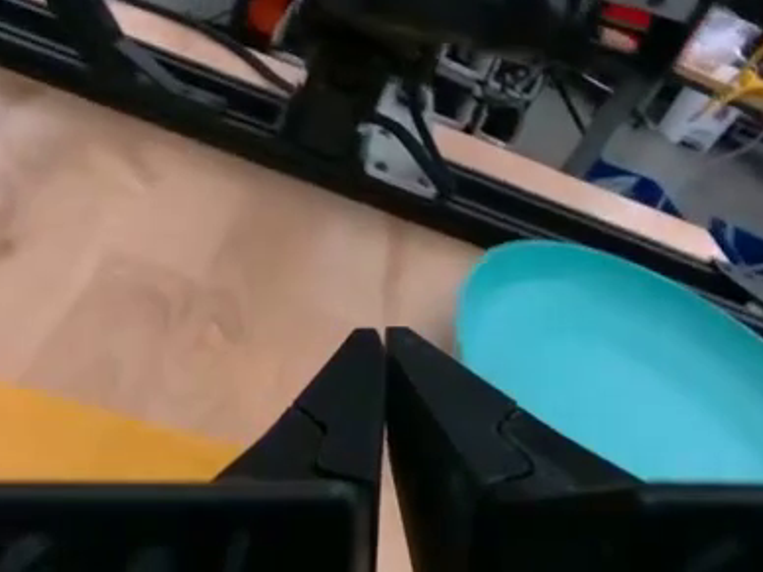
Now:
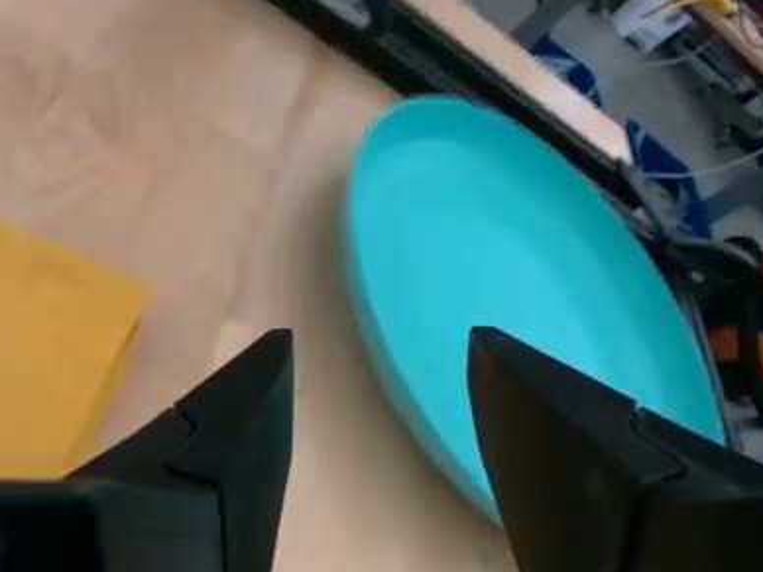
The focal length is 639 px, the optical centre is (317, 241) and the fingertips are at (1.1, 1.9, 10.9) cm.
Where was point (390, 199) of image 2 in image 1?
[499, 343]
